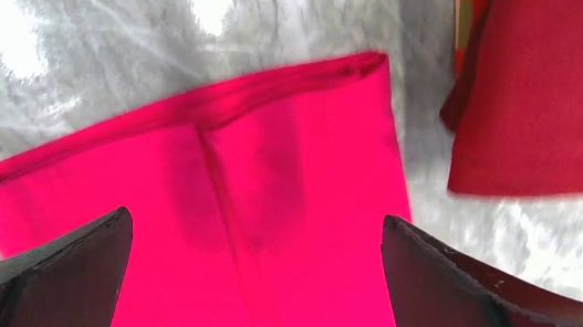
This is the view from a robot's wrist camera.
How far does the hand need to go straight ahead to be even with the crimson cloth at (535, 107) (inches)? No need to be exact. -> Approx. 2in.
what sideways move puts the gripper in line with the crimson cloth at (535, 107) (inches)? No need to be exact. -> Close to 5in right.
